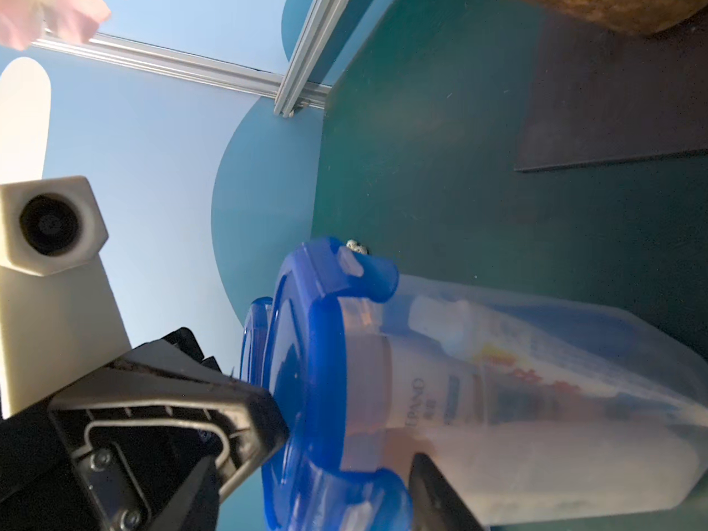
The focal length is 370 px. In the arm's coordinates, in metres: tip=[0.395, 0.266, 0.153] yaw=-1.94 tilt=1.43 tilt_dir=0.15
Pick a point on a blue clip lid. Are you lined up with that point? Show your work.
Blue clip lid: at (307, 396)
Going straight down, the gripper lands at: (505, 490)
Error right in the image ~ 0.011 m (as if seen from straight overhead; perspective puts the point's pixel left of the landing spot)
Error up in the image ~ 0.017 m
Image right, in the arm's axes = (cos(yaw), sin(yaw)) = (cos(-1.94), sin(-1.94)) = (-0.361, -0.933)
Image up, in the arm's axes = (-sin(yaw), cos(yaw)) = (0.933, -0.361)
Move = error right * image right + error up * image up = 0.011 * (-0.361, -0.933) + 0.017 * (0.933, -0.361) = (0.012, -0.016) m
Target = tip + move = (0.395, 0.266) + (0.012, -0.016) = (0.407, 0.250) m
Length of the move = sqrt(0.012**2 + (-0.016)**2) = 0.02000 m
Lined up (within 0.02 m)? 0.02000 >= 0.02, so no
